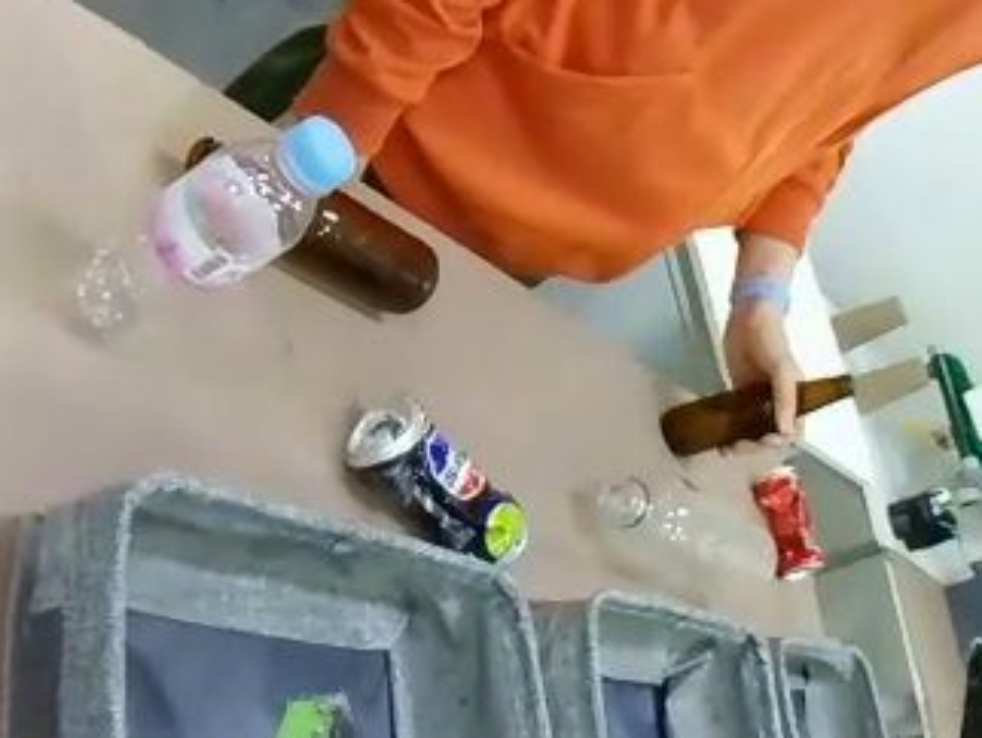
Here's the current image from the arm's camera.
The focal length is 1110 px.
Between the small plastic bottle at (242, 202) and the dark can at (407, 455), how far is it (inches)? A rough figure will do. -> about 9 inches
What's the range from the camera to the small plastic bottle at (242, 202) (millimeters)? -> about 473 millimeters
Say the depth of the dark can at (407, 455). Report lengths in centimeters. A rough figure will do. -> about 65 centimeters
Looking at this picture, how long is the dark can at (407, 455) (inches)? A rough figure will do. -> about 5 inches
